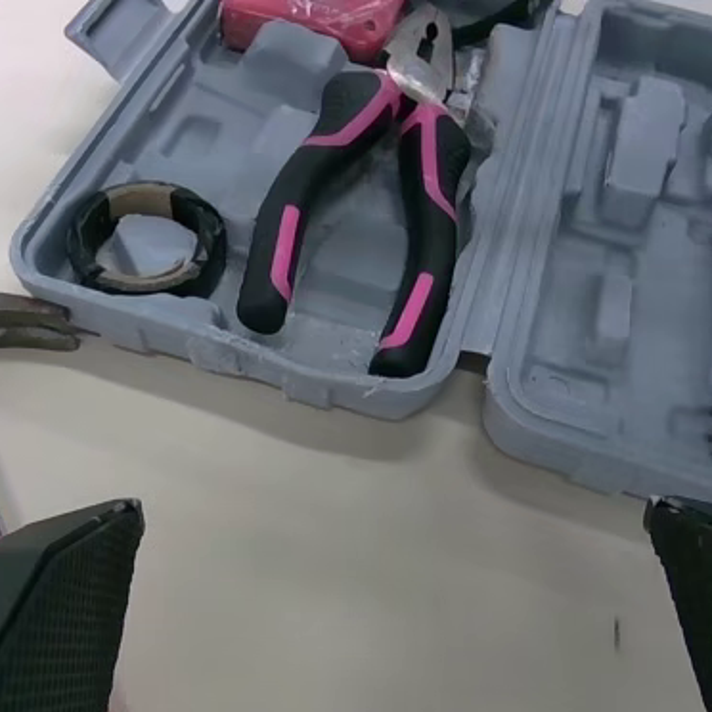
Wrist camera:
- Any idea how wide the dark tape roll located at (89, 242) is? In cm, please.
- Probably around 4 cm.
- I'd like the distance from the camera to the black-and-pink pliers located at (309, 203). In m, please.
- 0.21 m or so.
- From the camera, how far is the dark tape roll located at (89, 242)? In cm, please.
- Close to 21 cm.
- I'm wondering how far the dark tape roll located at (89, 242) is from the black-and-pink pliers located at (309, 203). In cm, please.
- approx 6 cm
